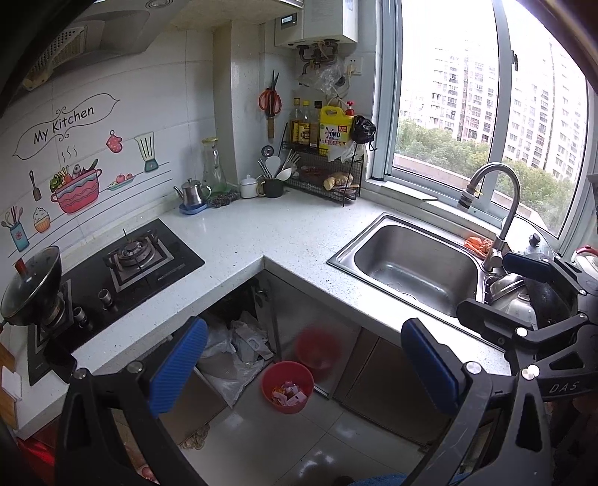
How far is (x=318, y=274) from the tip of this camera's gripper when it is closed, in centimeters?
44.2

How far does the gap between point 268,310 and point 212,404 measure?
0.539 metres

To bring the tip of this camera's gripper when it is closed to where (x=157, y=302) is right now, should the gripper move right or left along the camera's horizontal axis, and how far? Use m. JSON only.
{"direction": "left", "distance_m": 0.361}

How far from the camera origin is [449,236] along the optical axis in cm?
72.2

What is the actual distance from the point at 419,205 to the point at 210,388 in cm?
110.4

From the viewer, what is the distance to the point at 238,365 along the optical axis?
96.9cm

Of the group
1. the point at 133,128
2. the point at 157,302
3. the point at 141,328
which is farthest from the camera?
the point at 133,128

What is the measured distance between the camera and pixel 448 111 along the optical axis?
61.6cm

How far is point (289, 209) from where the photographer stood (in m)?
0.859

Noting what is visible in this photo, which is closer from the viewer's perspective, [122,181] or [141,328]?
[141,328]

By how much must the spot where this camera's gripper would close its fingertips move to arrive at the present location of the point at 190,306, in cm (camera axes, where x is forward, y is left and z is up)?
(35.3, 26.9, -9.8)

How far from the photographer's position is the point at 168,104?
650 mm

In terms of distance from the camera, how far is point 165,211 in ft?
2.769

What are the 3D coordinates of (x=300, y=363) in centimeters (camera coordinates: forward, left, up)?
(91.0, 1.2, -49.2)

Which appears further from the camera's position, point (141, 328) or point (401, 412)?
point (401, 412)

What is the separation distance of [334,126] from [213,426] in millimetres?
1460

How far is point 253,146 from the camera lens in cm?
90.8

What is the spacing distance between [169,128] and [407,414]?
1.434 metres

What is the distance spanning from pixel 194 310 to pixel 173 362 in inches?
19.16

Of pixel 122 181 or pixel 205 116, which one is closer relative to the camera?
pixel 122 181

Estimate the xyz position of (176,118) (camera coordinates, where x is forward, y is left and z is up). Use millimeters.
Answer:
(712, 517, 540)

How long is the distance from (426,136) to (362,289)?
0.687 metres

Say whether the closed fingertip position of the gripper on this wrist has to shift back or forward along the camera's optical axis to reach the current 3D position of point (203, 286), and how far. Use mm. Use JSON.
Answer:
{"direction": "forward", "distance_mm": 398}

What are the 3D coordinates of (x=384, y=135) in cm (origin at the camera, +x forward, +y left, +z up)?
(80.4, -33.2, 47.2)

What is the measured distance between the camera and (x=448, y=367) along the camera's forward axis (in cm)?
6.4

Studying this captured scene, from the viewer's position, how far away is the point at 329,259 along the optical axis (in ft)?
2.014

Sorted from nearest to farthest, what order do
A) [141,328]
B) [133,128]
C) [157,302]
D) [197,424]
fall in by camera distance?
[141,328] < [157,302] < [133,128] < [197,424]
